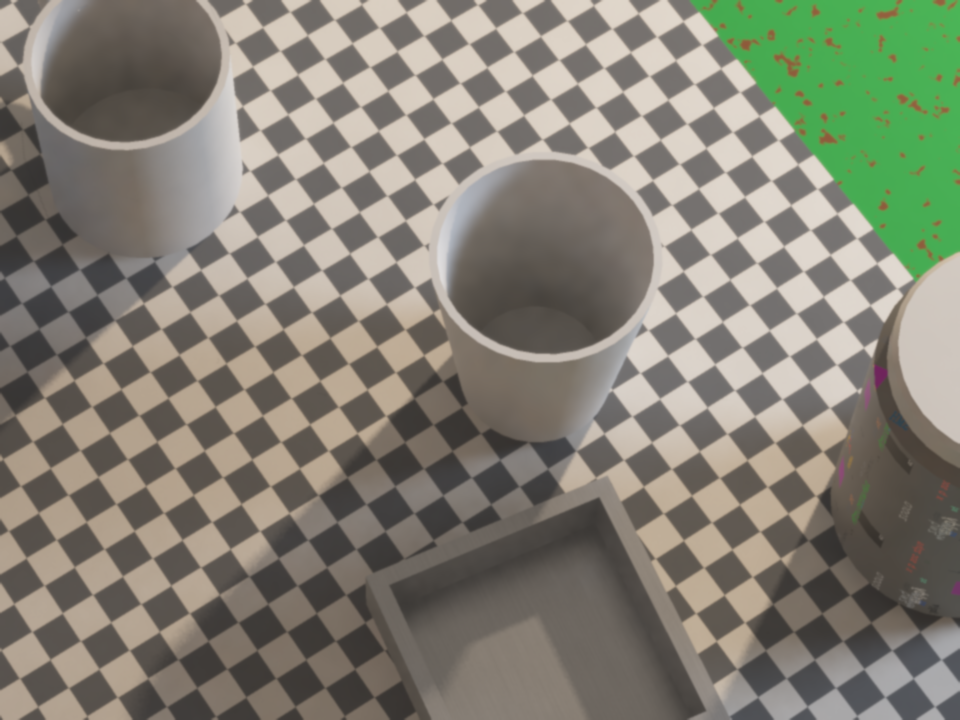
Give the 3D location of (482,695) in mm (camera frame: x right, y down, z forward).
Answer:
(1, 123, 1141)

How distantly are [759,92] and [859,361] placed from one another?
122 mm

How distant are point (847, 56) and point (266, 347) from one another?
264mm

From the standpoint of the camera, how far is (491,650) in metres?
1.148

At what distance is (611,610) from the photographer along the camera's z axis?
45.50 inches

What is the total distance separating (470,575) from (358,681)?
58 mm

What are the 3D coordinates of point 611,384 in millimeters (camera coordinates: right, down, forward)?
(49, 9, 1164)

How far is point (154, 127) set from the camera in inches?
48.53

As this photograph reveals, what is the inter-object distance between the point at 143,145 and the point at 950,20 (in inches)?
13.57

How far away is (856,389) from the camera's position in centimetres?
119.7

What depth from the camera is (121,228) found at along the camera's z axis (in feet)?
3.908

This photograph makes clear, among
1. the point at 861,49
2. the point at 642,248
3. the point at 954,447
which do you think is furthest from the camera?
the point at 861,49

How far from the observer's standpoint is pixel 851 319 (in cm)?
120.9

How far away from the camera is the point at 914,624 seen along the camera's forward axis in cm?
115.9

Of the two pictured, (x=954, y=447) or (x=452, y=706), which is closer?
(x=954, y=447)

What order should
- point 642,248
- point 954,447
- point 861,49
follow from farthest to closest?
point 861,49
point 642,248
point 954,447

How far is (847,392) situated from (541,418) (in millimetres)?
125

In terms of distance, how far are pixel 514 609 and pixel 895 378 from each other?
0.189 m

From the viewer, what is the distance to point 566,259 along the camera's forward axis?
1.172m

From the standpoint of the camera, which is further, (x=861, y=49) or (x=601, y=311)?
(x=861, y=49)

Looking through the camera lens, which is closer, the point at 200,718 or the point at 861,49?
the point at 200,718

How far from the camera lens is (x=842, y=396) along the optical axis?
119.6 centimetres

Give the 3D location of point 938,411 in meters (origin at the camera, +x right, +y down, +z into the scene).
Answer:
(0.152, 0.017, 1.035)
